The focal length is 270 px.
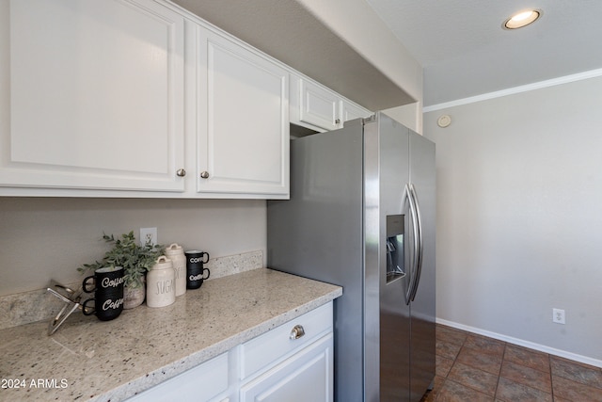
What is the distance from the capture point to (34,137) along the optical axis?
733 mm

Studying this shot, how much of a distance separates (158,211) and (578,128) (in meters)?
3.14

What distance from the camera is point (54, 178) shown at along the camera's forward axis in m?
0.77

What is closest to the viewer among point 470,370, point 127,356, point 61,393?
point 61,393

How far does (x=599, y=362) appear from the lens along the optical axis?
2.06 m

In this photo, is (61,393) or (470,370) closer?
(61,393)

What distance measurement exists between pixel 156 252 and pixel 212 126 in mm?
583

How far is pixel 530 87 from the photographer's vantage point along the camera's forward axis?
234 cm

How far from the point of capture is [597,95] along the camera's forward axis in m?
2.10

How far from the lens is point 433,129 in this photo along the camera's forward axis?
2881 millimetres

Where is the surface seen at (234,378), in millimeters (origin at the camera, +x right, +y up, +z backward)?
(-219, -586, -874)

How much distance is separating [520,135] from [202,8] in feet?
8.97

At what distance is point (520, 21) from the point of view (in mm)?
1492

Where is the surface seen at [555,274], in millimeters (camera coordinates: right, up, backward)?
(2135, -616, -2225)

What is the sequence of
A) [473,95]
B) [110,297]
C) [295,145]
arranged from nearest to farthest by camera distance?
[110,297] < [295,145] < [473,95]

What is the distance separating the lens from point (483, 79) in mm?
2230

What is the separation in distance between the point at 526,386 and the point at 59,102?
2981mm

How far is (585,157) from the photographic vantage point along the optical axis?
83.7 inches

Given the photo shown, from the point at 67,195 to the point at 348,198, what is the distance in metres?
1.05

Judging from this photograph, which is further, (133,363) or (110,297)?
(110,297)

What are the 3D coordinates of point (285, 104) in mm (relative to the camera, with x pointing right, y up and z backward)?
(-84, 518, -1431)

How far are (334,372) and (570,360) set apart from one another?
2210 millimetres

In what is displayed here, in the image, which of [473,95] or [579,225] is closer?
[579,225]
